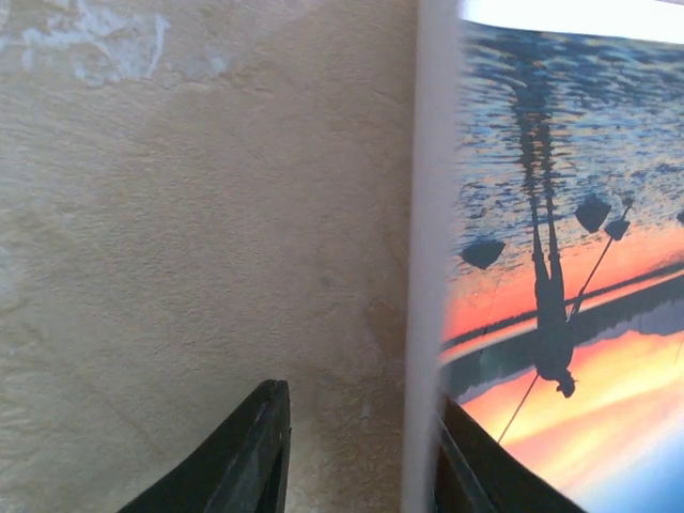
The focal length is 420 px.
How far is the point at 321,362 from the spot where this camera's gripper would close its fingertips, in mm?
15

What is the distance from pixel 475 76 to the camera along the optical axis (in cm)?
13.1

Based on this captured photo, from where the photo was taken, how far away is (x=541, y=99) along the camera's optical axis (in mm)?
145

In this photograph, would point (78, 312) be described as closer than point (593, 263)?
Yes

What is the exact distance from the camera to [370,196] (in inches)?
4.44

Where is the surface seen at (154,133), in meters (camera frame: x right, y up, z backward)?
(-0.040, 0.026, -0.088)

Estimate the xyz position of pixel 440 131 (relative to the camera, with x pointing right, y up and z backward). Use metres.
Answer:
(0.029, 0.038, -0.124)

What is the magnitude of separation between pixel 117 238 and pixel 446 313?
89mm

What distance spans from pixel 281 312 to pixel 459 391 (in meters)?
0.06

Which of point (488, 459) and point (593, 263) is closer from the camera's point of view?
point (488, 459)

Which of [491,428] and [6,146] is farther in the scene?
[491,428]

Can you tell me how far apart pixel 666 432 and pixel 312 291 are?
184 mm

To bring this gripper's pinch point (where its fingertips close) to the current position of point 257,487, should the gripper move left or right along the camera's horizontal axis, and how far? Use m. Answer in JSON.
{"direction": "left", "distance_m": 0.017}

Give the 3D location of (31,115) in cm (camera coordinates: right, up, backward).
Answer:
(-5.9, 2.7, -7.8)

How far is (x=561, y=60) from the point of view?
0.15m

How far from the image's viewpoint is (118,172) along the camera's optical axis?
85 mm

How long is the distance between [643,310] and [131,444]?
19.4 cm

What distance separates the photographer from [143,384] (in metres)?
0.09

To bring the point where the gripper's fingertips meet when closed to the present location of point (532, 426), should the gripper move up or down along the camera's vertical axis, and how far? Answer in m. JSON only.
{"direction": "down", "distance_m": 0.025}

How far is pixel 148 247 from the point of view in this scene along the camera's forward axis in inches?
3.44

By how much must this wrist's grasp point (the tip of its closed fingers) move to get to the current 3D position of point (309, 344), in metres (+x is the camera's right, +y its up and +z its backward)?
(-0.010, 0.012, -0.009)

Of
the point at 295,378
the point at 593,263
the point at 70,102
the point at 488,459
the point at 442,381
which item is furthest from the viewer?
the point at 593,263

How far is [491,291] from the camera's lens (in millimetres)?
134

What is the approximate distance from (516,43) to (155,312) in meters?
0.14

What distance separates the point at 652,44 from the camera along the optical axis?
0.580 feet

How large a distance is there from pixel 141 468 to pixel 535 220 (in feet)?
0.45

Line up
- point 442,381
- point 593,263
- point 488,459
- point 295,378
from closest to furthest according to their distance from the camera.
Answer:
point 488,459, point 295,378, point 442,381, point 593,263
